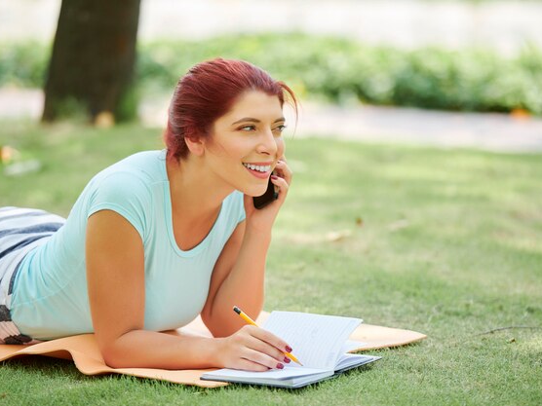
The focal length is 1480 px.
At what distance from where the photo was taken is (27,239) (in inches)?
230

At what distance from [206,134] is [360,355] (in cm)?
94

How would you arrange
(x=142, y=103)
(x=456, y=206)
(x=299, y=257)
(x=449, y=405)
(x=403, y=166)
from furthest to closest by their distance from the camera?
(x=142, y=103)
(x=403, y=166)
(x=456, y=206)
(x=299, y=257)
(x=449, y=405)

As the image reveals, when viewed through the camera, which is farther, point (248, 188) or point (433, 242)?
point (433, 242)

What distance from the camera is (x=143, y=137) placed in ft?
42.1

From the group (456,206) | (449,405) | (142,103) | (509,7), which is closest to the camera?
(449,405)

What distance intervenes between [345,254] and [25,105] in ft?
38.3

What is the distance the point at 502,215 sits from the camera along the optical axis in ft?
32.4

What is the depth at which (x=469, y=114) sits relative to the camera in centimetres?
2026

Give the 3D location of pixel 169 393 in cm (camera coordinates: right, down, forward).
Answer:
(-31, 59, 454)

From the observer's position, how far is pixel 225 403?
4.38 metres

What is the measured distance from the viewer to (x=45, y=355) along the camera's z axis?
5.32 metres

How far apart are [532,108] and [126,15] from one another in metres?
8.04

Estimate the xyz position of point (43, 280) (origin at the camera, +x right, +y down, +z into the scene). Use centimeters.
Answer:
(-82, 28, 529)

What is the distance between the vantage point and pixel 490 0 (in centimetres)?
2913

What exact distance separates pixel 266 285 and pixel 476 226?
250cm

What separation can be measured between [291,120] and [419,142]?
2899 mm

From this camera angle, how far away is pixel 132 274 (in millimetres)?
4747

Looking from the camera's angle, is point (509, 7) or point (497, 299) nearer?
point (497, 299)

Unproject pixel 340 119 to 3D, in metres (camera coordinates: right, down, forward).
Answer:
(0.89, -1.07, 18.86)

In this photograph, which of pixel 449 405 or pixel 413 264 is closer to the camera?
pixel 449 405

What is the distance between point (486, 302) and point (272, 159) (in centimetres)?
215

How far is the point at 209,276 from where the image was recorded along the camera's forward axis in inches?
214
